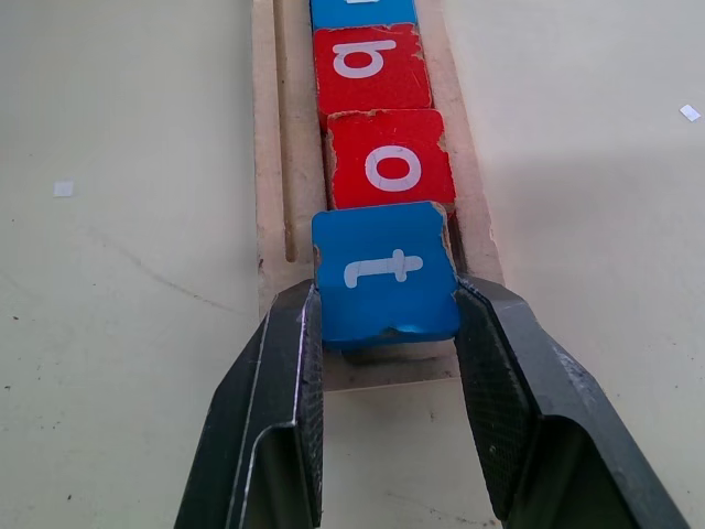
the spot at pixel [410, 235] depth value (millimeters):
98
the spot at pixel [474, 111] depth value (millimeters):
132
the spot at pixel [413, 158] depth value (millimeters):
113
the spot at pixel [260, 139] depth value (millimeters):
124
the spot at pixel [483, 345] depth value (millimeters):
76
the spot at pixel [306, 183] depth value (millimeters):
119
